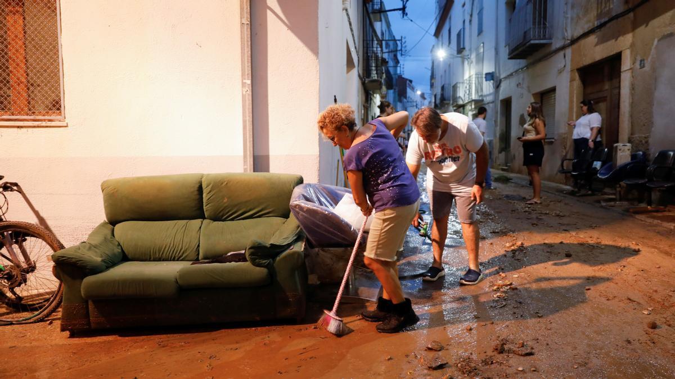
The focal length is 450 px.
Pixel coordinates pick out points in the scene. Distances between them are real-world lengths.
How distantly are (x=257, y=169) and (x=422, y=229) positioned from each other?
1990mm

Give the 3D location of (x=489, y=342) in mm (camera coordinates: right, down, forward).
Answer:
(981, 993, 2904)

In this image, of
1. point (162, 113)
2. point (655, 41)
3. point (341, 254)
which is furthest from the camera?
point (655, 41)

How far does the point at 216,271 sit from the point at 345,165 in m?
1.24

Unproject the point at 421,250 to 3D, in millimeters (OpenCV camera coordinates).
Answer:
(988, 720, 5273)

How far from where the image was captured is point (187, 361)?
289 cm

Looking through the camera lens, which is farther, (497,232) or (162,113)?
(497,232)

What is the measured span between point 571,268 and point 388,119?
241 cm

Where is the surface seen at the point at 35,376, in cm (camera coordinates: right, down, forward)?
(-189, 117, 281)

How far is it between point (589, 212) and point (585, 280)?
3415 millimetres

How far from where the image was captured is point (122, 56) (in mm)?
4566

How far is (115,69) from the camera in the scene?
4570 mm

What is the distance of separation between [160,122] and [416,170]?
2.69 m

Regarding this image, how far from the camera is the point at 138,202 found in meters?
4.08

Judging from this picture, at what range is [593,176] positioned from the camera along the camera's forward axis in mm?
8555

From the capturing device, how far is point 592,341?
283cm

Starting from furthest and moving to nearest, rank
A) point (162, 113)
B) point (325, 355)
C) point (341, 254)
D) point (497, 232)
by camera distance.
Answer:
point (497, 232) → point (162, 113) → point (341, 254) → point (325, 355)

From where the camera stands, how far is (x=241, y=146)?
468 centimetres

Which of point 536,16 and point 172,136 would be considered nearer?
point 172,136

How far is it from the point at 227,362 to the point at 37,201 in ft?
10.1

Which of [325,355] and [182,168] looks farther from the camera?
[182,168]

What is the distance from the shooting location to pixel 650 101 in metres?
7.66

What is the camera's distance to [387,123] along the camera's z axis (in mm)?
3432
